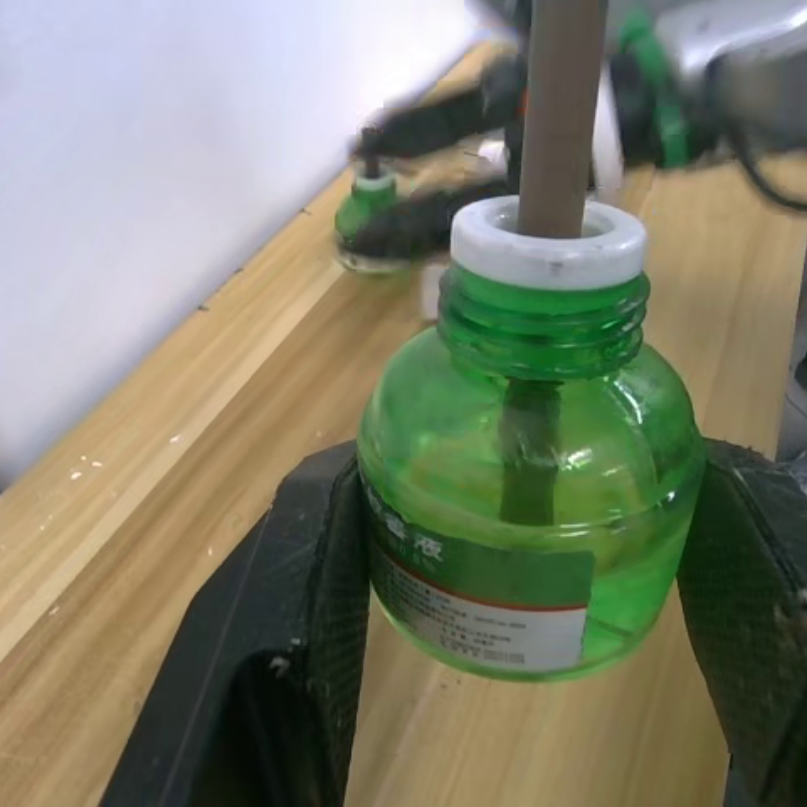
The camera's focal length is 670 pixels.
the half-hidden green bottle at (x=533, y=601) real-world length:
5.6 centimetres
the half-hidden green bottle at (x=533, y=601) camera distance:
7.2 centimetres
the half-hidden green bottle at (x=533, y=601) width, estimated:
4.0 centimetres
